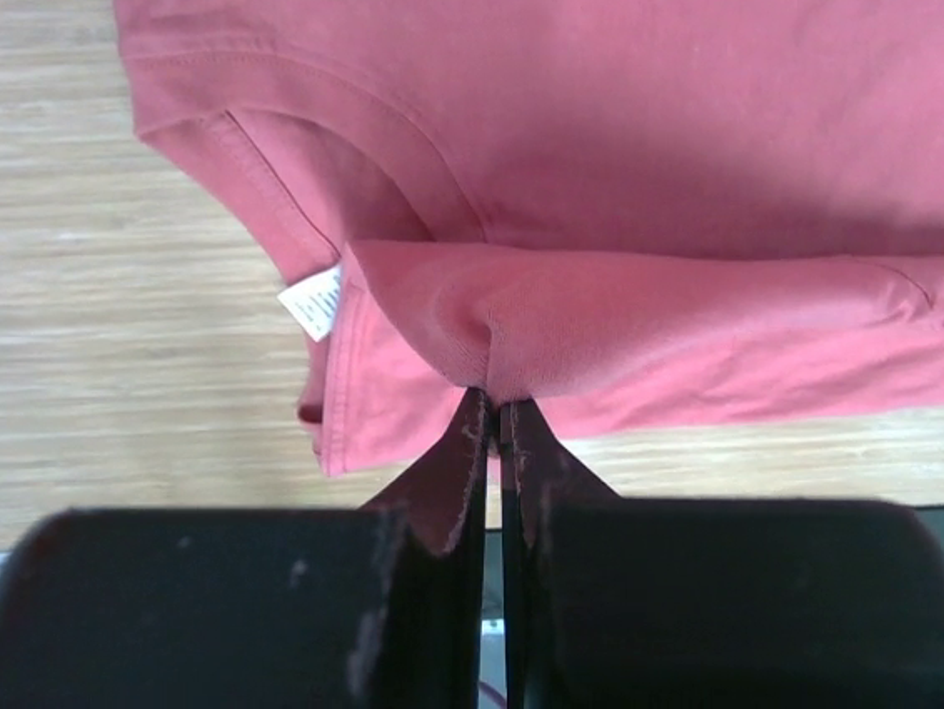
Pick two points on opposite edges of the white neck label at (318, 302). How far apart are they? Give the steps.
Physical size ~ 2.4 cm
Edge pixels: (307, 279), (331, 327)
Size in the image = sqrt((331 - 307)**2 + (327 - 279)**2) = 54 px
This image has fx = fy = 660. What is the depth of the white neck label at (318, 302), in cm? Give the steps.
Distance from the camera = focal length * physical size / size in the image = 660 * 2.4 / 54 = 29.3 cm
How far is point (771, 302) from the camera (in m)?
0.235
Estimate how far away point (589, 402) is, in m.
0.303
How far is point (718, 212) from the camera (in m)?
0.253
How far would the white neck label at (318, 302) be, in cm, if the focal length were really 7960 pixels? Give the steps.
Distance from the camera = focal length * physical size / size in the image = 7960 * 2.4 / 54 = 353.8 cm
